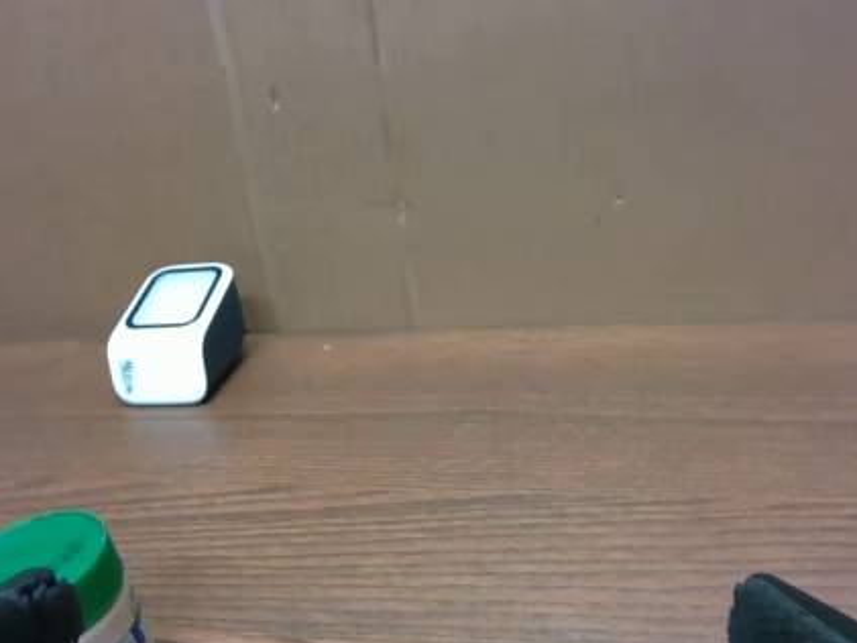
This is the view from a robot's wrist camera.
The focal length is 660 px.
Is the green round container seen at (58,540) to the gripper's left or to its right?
Left
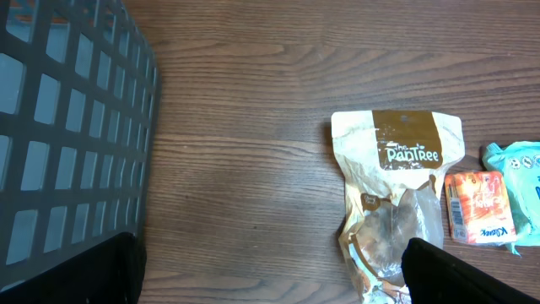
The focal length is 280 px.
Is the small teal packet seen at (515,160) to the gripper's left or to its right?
Right
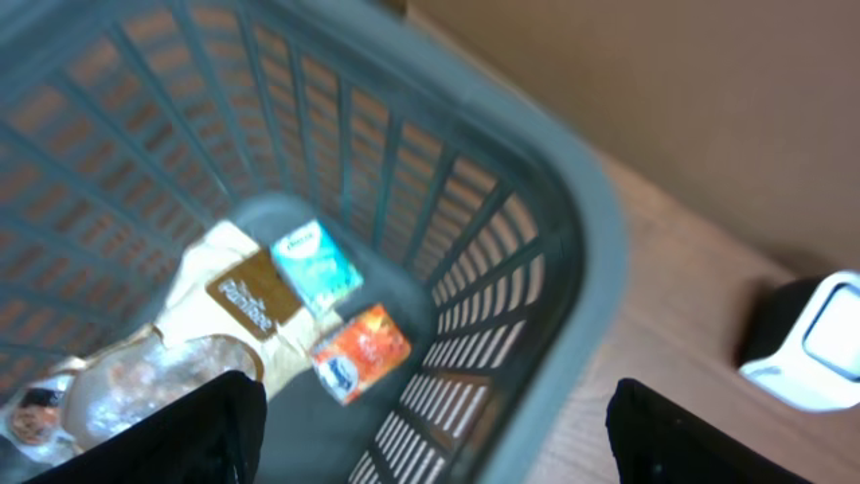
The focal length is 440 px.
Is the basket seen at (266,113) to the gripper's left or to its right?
Left
